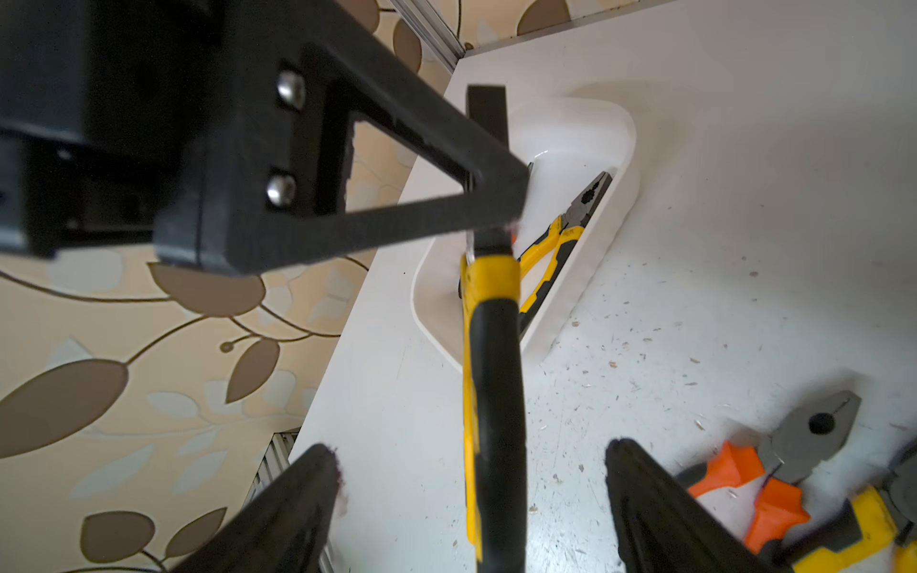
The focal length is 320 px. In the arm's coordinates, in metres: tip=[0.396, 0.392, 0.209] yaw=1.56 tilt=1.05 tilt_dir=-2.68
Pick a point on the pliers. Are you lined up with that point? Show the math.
Pliers: pixel (810, 436)
Going straight down, the gripper lands at: (635, 448)
Offset right in the picture ≈ 0.093 m
Offset up in the picture ≈ 0.008 m
Picture right, in the arm's axes = (cos(yaw), sin(yaw)) = (cos(1.56), sin(1.56)) = (0.011, 1.000)
Picture up, in the arm's axes = (-sin(yaw), cos(yaw)) = (-1.000, 0.011)
Move = offset right * picture right + offset up * picture up = 0.093 * (0.011, 1.000) + 0.008 * (-1.000, 0.011) = (-0.007, 0.093) m
Target = tip + move = (0.396, 0.392) + (-0.007, 0.093) = (0.389, 0.485) m
Distance to move = sqrt((-0.007)^2 + 0.093^2) = 0.093 m
Lined up (within 0.02 m)? 0.093 >= 0.02, so no
